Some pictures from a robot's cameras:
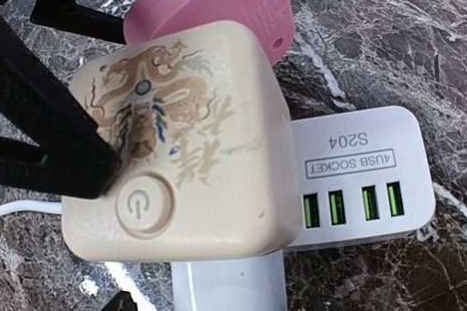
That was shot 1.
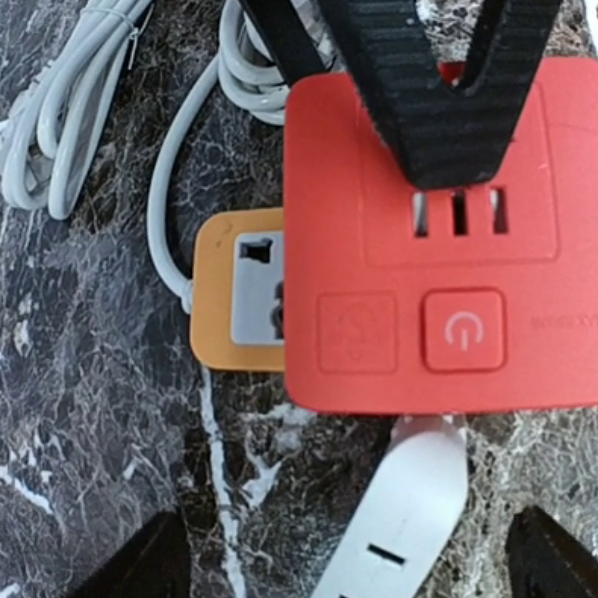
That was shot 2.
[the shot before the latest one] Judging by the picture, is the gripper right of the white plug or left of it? left
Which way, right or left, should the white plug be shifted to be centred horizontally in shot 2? left
